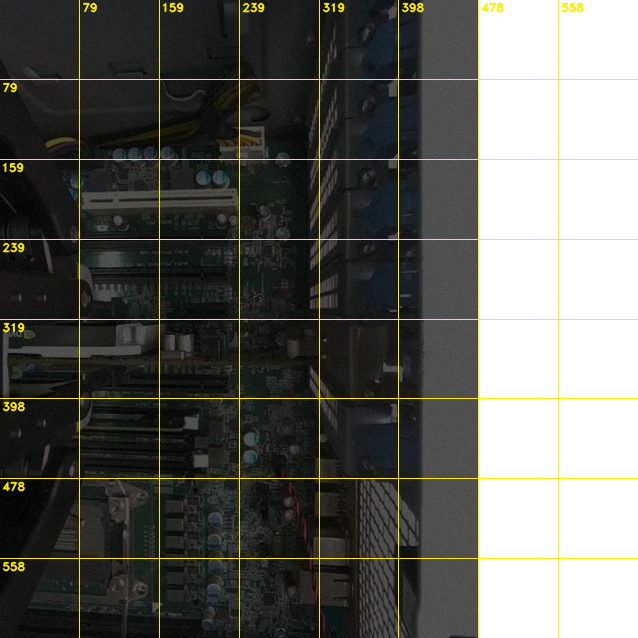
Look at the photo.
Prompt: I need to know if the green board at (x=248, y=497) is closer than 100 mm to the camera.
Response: No.

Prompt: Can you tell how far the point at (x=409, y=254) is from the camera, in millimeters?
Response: 104

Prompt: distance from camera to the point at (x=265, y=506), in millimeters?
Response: 217

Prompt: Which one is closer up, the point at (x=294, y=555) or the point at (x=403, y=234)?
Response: point at (x=403, y=234)

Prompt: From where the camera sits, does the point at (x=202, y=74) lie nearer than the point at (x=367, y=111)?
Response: No.

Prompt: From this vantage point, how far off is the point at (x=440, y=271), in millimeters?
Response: 70

